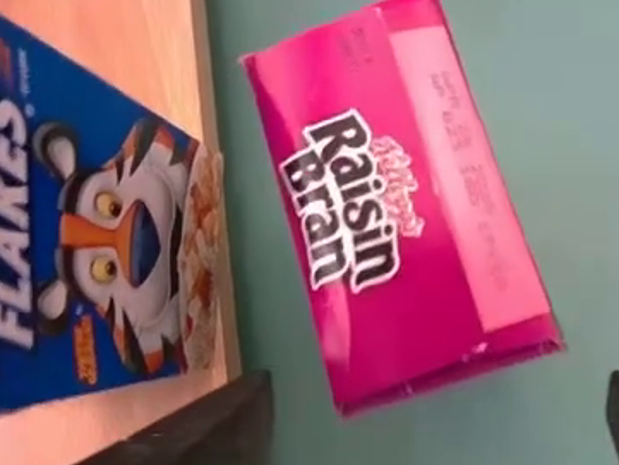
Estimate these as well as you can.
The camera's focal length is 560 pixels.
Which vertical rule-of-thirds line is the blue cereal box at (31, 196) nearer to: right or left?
left
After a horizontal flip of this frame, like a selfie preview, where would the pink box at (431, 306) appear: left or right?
left
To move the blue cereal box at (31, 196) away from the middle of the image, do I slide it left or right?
left
